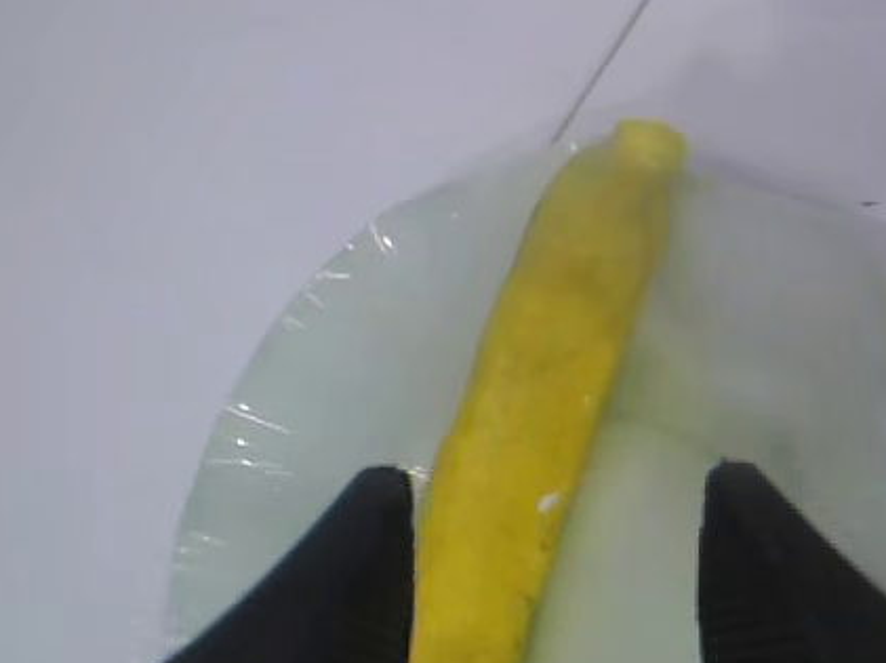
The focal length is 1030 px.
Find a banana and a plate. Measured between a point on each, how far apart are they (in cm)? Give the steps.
Banana: pixel (556, 325), depth ~ 26.7 cm
Plate: pixel (809, 367), depth ~ 27.6 cm
Offset in the image plane ~ 6.8 cm
Depth offset = 27.6 - 26.7 = 0.9 cm
Distance = sqrt(offset in the image plane**2 + depth offset**2) = sqrt(6.8**2 + 0.9**2) = 6.9 cm
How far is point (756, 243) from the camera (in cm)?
29.5
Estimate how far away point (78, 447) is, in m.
0.397
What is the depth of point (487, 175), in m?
0.343
